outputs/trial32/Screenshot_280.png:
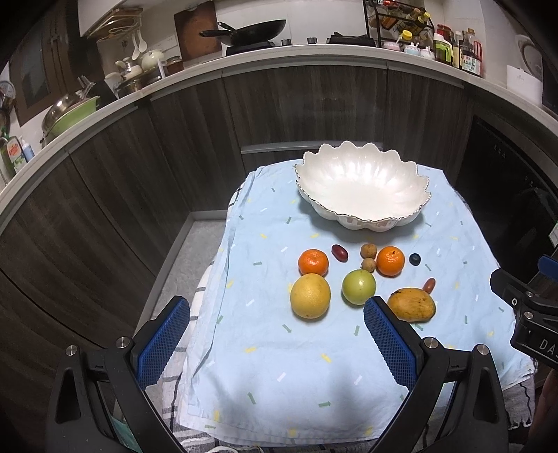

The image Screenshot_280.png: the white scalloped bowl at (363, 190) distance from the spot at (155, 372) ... 0.485 m
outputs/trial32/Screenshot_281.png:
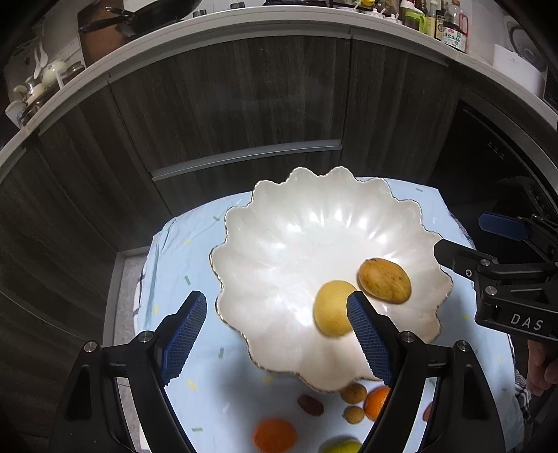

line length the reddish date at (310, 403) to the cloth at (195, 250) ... 0.259 m
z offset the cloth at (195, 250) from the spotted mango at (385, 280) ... 0.084 m
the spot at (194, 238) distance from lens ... 0.321 m
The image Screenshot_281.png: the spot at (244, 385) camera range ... 0.199 m
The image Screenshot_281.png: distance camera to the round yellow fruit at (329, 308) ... 0.198 m
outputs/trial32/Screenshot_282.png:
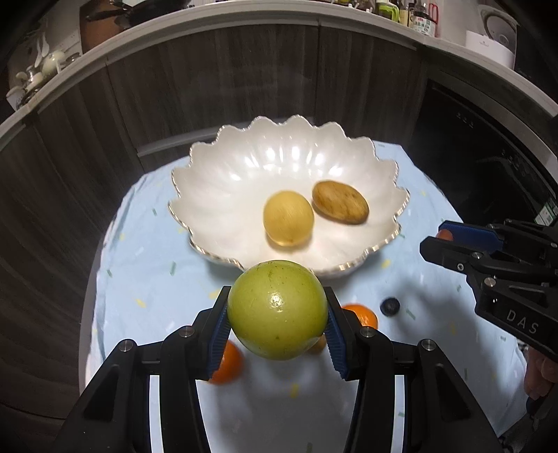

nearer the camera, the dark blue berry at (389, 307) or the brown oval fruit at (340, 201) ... The dark blue berry
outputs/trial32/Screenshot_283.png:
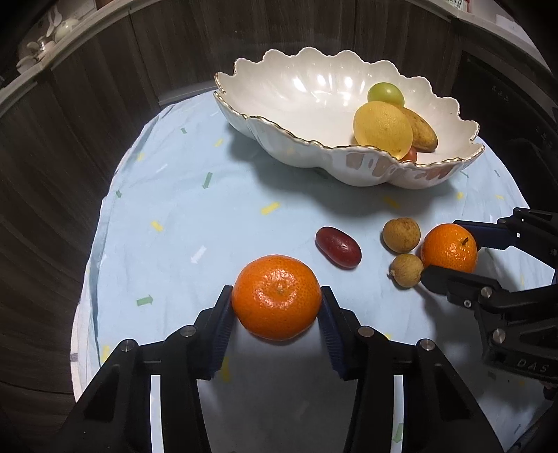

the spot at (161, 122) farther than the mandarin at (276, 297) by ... 0.149 m
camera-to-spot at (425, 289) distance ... 0.121 m
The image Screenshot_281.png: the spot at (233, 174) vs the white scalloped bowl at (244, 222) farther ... The spot at (233, 174)
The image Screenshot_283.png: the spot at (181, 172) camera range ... 0.183 m
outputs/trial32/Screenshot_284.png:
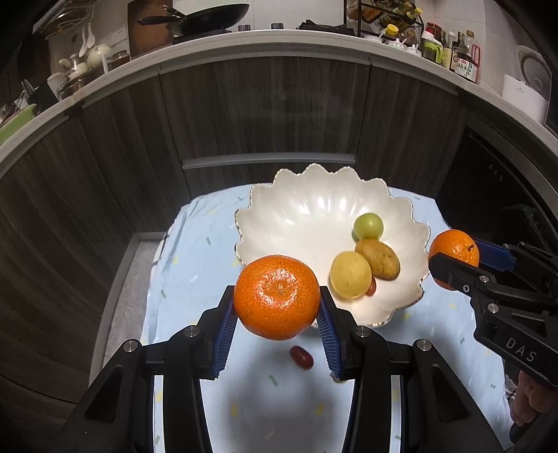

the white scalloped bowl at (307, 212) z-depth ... 0.370 m
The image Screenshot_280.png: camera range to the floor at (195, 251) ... 1.059 m
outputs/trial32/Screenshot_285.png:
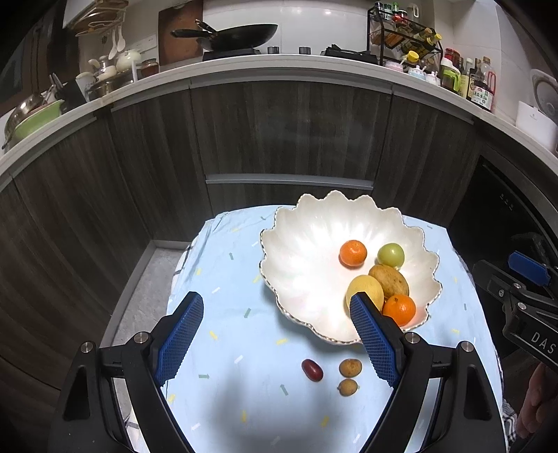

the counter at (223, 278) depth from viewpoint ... 0.331 m
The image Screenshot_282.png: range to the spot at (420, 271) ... 0.220 m
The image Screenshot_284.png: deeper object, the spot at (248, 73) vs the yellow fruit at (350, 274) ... The spot at (248, 73)
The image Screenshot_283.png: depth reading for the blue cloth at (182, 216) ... 0.158 m
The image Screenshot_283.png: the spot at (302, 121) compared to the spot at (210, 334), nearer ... The spot at (210, 334)
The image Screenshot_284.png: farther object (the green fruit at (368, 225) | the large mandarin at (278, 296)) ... The green fruit
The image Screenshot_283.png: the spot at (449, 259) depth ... 0.102 m
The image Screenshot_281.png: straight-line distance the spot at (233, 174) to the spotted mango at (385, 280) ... 0.524 m
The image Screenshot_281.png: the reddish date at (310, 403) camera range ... 0.175 m
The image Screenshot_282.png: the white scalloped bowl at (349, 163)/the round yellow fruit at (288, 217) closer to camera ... The round yellow fruit
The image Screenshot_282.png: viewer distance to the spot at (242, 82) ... 0.468 m
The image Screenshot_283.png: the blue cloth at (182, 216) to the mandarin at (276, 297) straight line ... 0.108 m
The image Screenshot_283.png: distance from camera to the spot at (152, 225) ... 0.154 m
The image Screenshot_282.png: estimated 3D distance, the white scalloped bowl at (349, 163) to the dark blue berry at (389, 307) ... 0.213 m
